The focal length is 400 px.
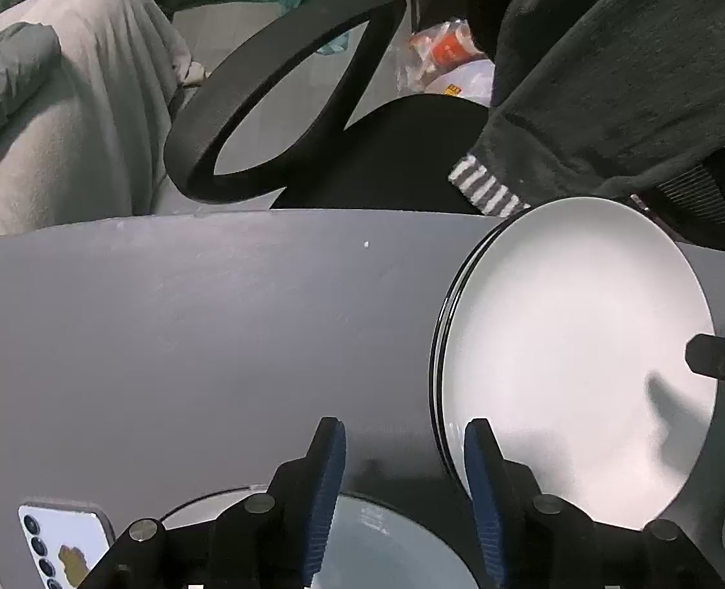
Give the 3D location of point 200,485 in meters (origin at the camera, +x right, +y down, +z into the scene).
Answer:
(-0.077, 0.086, 0.158)

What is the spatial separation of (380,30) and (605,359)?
370mm

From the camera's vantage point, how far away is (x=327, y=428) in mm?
109

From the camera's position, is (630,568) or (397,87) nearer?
(630,568)

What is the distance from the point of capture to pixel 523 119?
393 mm

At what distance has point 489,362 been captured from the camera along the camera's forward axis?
0.534 ft

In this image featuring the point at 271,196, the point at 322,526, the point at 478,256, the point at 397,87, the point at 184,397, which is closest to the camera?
the point at 322,526

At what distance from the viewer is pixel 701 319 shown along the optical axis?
0.514 ft

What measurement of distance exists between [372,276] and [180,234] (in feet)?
0.307

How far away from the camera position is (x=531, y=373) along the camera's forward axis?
17.1 cm

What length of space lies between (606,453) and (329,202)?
1.100 ft

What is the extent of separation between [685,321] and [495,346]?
117 millimetres

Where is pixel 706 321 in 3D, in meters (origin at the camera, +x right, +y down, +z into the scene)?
(0.183, 0.010, 0.155)

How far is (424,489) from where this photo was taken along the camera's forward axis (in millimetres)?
168

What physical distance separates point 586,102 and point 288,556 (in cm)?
43.8

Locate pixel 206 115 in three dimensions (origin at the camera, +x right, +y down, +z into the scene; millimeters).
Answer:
(-114, -128, 251)

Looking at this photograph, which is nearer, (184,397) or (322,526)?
(322,526)

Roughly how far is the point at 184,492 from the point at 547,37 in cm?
45.8

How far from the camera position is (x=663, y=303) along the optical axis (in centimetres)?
17.0

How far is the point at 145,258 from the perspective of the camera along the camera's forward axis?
17.1 cm

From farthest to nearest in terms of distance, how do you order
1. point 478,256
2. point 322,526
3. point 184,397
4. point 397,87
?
1. point 397,87
2. point 184,397
3. point 478,256
4. point 322,526

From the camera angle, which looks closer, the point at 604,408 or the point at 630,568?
the point at 630,568

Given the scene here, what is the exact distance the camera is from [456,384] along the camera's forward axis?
0.150m
